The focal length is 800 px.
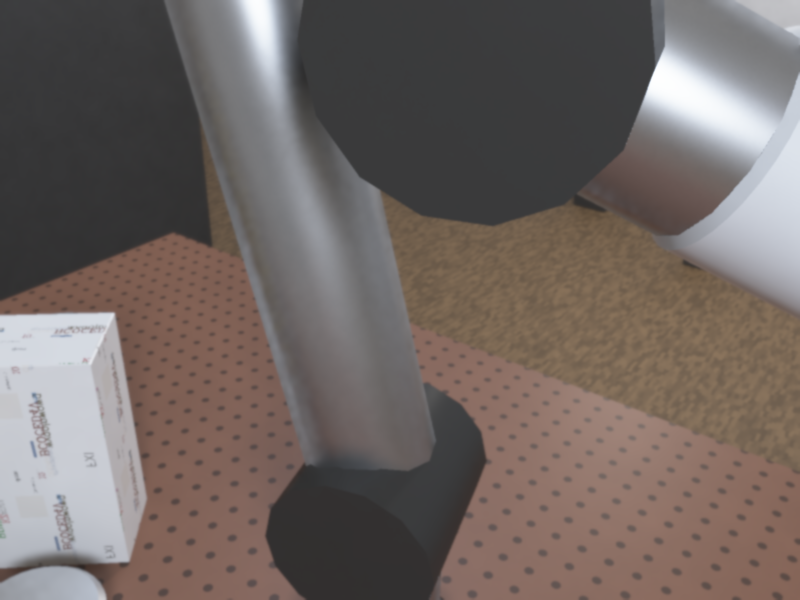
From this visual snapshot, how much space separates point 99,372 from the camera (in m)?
0.516

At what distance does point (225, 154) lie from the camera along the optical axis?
32.2cm

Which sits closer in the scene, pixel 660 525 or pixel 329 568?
pixel 329 568

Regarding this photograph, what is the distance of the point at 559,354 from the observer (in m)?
2.025

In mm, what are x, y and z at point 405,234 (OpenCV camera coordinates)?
(18, -218, 2667)

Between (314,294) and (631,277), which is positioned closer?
(314,294)

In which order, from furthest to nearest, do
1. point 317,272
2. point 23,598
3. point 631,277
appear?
point 631,277, point 23,598, point 317,272

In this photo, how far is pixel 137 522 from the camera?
604 millimetres

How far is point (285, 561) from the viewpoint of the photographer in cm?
39.8

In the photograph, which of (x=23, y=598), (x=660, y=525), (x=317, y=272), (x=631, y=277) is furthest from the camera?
(x=631, y=277)

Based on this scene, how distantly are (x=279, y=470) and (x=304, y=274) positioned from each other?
0.372m

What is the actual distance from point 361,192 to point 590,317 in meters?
1.938

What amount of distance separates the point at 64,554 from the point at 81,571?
52mm

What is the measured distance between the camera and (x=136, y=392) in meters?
0.763

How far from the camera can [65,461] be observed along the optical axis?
53.1 centimetres

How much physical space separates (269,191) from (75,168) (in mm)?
1813

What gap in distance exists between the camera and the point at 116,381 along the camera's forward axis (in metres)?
0.556

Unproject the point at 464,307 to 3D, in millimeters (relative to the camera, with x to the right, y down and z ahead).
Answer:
(180, 21, 2232)

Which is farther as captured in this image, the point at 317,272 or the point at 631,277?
the point at 631,277

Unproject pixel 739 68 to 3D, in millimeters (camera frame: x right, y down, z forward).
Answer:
(86, -59, 204)

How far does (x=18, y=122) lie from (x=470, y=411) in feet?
4.892

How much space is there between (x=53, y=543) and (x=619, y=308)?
74.48 inches

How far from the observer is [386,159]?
0.685ft
